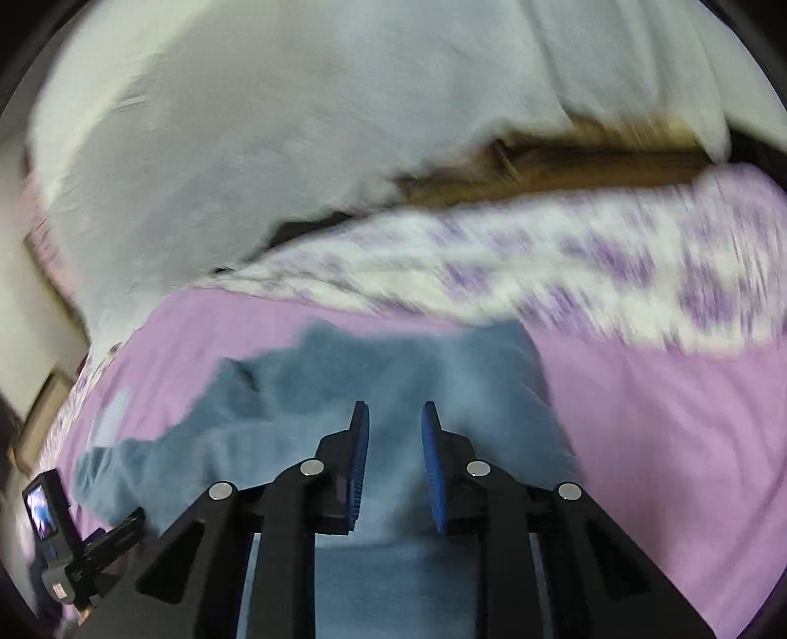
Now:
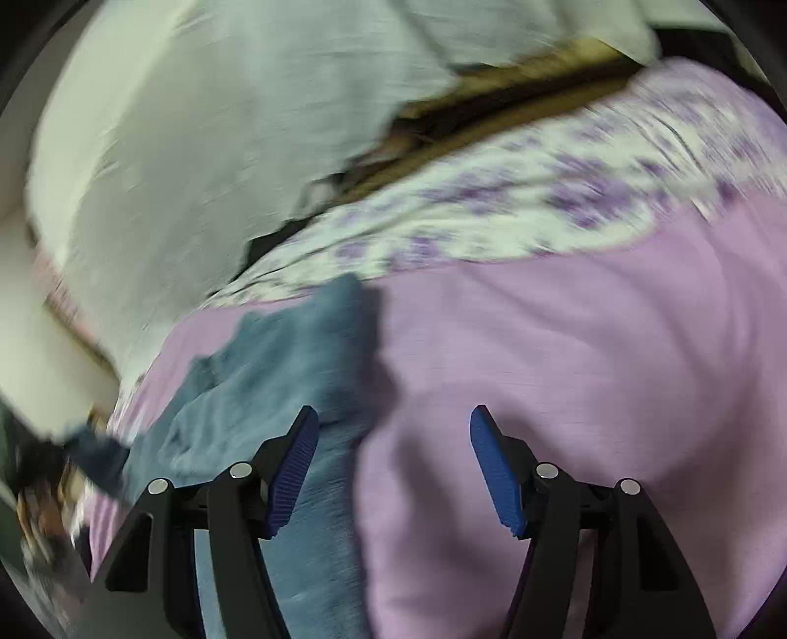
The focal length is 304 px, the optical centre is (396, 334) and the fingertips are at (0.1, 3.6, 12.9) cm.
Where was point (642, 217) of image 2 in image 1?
[739, 331]
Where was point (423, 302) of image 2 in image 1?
[596, 376]
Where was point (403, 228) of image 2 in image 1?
[536, 276]
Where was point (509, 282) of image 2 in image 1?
[665, 373]
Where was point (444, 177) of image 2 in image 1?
[571, 230]
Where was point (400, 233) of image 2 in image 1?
[535, 281]
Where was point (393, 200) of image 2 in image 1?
[513, 236]
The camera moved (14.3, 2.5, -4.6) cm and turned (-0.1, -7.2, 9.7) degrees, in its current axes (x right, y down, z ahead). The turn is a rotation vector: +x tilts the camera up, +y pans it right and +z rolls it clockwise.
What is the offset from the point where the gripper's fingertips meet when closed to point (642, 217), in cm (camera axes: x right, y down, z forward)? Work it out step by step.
Same point in image 1: (739, 331)
Lens distortion: too large to triangulate
Depth by eye ≈ 13.6 cm
Right of the camera ≈ 15.7 cm
Down from the camera ≈ -7.6 cm
Offset = (right, down, depth) − fingertips = (15.7, -7.6, 13.6) − (0.1, 3.6, 12.9) = (15.6, -11.2, 0.7) cm
Between the fingers? no
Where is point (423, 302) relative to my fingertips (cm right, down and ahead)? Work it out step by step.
Same point in image 1: (596, 376)
Lens distortion: too large to triangulate
Depth by eye ≈ 20.9 cm
Right of the camera = (x − centre x) × depth / focal length = (423 − 396) × 20.9 / 304 = 1.9 cm
Down from the camera = (y − centre y) × depth / focal length = (302 − 334) × 20.9 / 304 = -2.2 cm
Offset = (right, down, depth) − fingertips = (1.9, -2.2, 20.9) − (0.1, 3.6, 12.9) = (1.8, -5.8, 8.0) cm
Between the fingers? no
